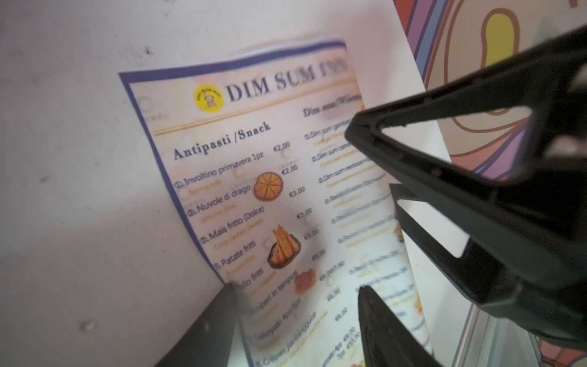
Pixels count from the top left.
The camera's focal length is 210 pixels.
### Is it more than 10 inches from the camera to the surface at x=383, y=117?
No.

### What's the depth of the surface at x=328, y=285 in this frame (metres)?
0.131 metres.

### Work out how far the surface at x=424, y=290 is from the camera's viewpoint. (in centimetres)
18.9 centimetres.

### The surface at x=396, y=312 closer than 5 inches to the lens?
No.

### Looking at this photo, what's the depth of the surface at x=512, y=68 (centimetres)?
7.6 centimetres.

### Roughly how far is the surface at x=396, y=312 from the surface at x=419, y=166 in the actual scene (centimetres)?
13.7 centimetres.

